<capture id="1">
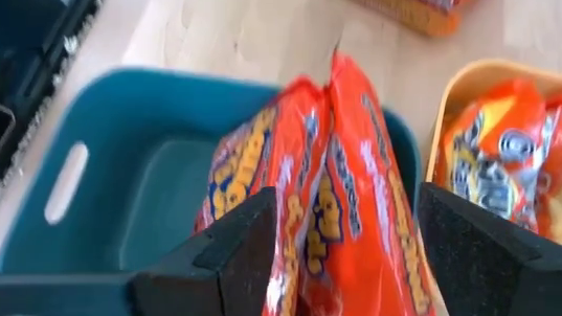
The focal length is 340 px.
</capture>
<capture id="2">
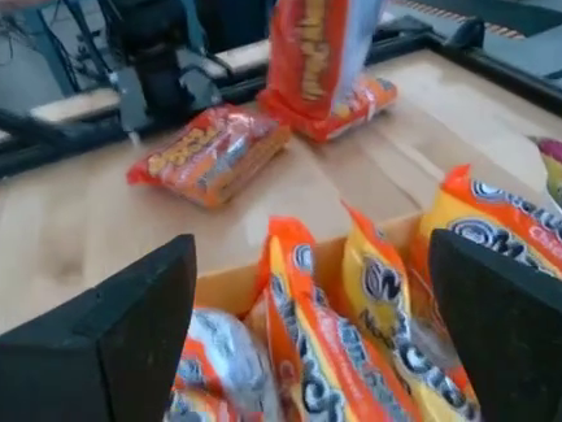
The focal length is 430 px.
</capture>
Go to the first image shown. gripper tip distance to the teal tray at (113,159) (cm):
19
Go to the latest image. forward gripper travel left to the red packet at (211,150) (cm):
31
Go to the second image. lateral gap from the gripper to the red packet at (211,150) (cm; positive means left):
+7
